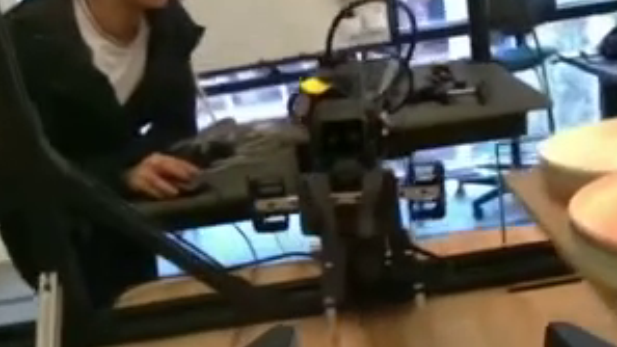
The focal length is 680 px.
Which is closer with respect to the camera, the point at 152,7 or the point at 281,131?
the point at 152,7

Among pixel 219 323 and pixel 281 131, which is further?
pixel 281 131

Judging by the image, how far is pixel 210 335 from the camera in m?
0.82

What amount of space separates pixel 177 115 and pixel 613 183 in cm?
109.6

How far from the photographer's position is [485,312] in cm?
74.7

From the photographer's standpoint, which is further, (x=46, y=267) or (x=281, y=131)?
(x=281, y=131)

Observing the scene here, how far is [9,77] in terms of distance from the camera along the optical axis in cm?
74.5

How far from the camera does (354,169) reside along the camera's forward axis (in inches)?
24.43

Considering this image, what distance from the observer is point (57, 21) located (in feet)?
4.17

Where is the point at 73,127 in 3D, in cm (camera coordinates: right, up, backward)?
(-43.0, 8.1, -129.4)

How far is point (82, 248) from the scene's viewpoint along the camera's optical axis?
0.82 meters

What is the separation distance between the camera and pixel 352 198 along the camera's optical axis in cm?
62.4

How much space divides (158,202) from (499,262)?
1.983ft

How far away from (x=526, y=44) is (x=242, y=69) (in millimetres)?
1479

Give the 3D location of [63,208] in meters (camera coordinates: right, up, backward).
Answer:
(-0.276, -0.042, -0.786)

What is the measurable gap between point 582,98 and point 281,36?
1534mm

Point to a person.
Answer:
(109, 48)

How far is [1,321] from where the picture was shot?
92.8cm
